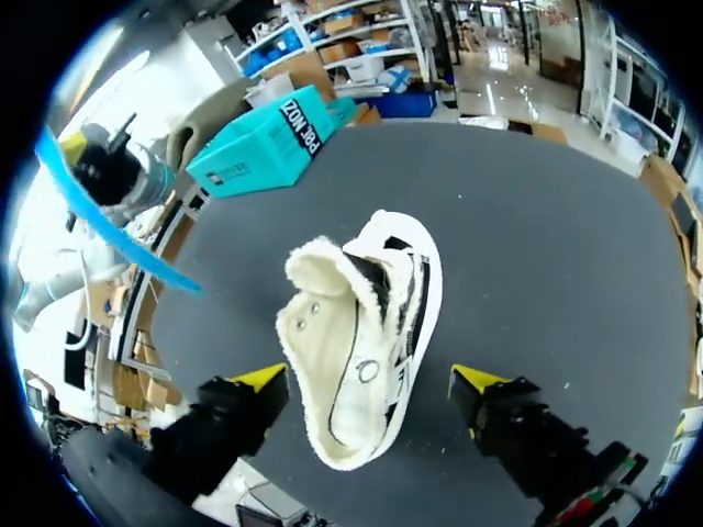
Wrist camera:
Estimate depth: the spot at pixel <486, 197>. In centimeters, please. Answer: Estimated at 27.4 cm.
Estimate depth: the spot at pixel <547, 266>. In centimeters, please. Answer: Estimated at 20.8 cm.
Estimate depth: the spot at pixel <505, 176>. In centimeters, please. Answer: Estimated at 28.0 cm.
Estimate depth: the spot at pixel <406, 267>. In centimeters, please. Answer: Estimated at 18.7 cm.
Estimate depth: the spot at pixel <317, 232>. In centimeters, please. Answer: Estimated at 33.8 cm.
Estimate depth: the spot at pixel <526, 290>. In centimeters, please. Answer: Estimated at 20.7 cm.
